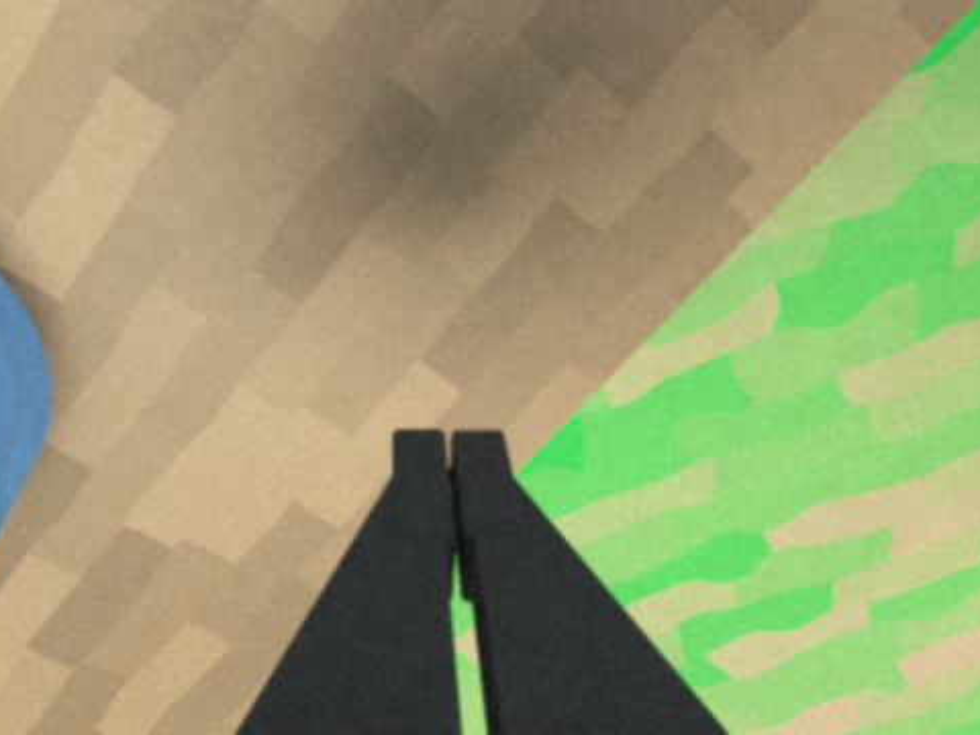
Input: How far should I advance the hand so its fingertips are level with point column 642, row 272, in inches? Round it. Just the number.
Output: 4
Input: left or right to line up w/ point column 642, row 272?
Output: right
